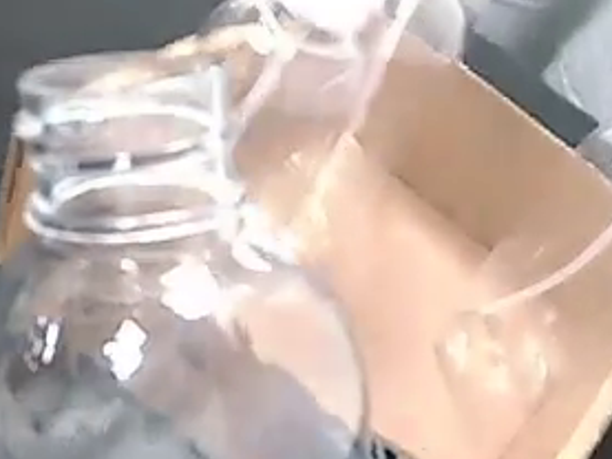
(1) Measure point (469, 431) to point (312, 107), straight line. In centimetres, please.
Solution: 11.7 cm
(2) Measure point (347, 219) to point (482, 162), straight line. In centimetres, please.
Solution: 5.1 cm
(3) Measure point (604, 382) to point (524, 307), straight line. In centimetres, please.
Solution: 7.7 cm
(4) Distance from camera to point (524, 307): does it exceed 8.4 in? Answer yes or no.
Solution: yes
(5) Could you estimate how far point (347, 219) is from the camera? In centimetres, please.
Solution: 34.5 cm
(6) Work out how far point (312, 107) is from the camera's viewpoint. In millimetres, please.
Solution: 239 mm
